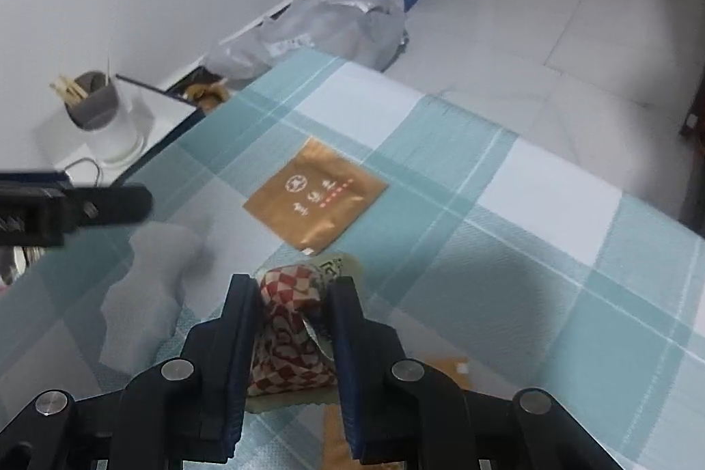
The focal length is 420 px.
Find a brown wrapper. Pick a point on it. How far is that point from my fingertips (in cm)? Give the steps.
Where the fingertips would meet: at (296, 296), depth ≈ 12.9 cm
Brown wrapper: at (318, 194), depth ≈ 24.1 cm
Forward = object depth − fingertip depth = 24.1 − 12.9 = 11.2 cm
Right of the fingertips ≈ 1.3 cm
Down from the fingertips ≈ -2.8 cm
Distance = √(forward² + right² + down²) = √(11.2² + 1.3² + (-2.8)²) = 11.6 cm
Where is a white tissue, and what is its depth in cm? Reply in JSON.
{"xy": [140, 308], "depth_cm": 19.7}
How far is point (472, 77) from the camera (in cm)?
91.3
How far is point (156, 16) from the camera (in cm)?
91.9
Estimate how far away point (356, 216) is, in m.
0.23
